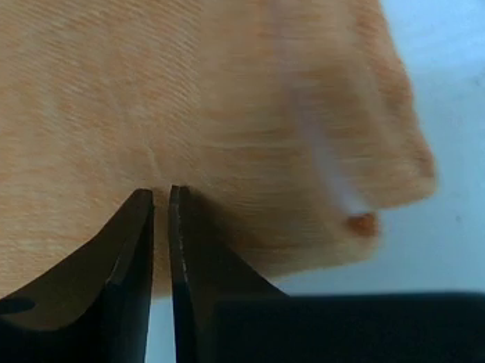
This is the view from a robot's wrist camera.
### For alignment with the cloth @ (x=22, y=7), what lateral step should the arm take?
4.1 centimeters to the left.

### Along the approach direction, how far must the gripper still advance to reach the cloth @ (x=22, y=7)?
Approx. 4.8 centimeters.

